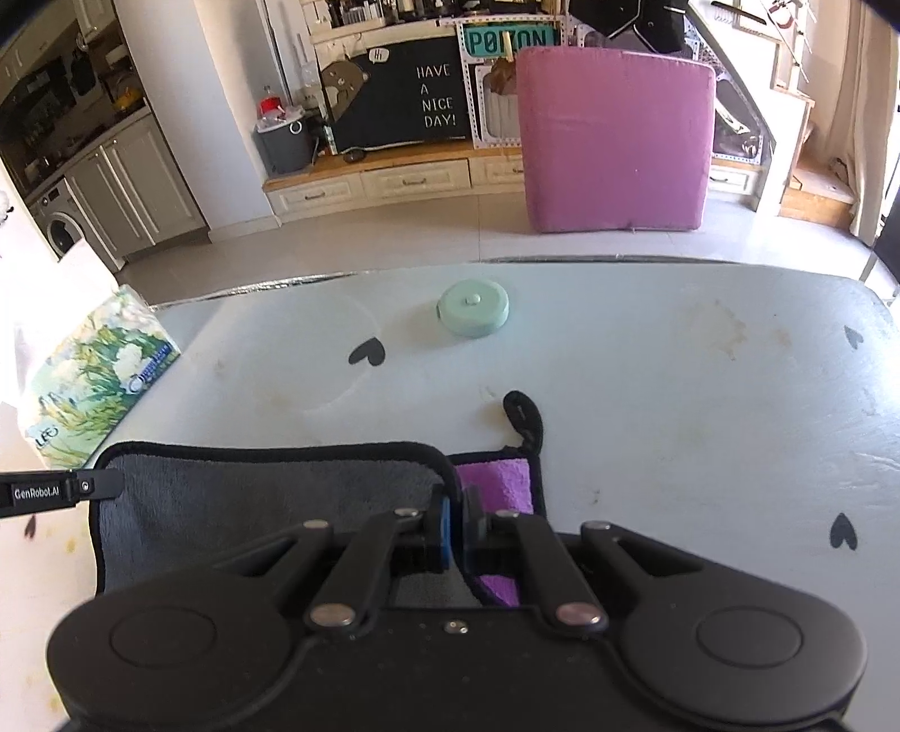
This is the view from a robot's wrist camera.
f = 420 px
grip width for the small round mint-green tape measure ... 5.2 cm
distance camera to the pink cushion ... 122.1 cm
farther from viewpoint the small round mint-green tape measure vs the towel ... the small round mint-green tape measure
